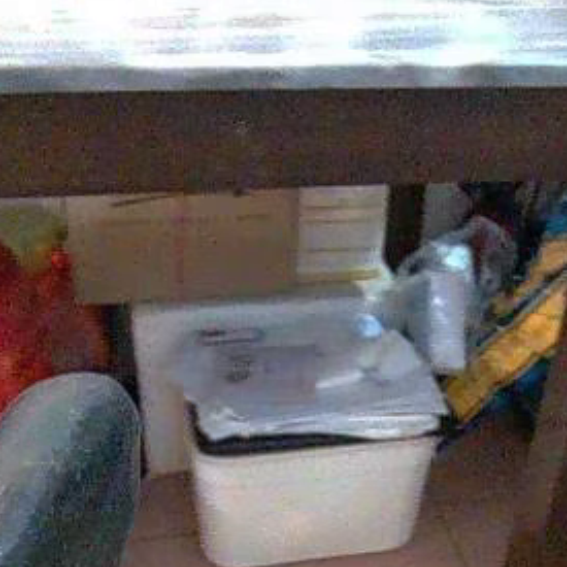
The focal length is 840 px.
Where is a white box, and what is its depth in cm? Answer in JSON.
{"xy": [271, 508], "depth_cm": 107.2}
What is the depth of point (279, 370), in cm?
106.5
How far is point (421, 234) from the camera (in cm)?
132.2
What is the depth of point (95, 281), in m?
1.113
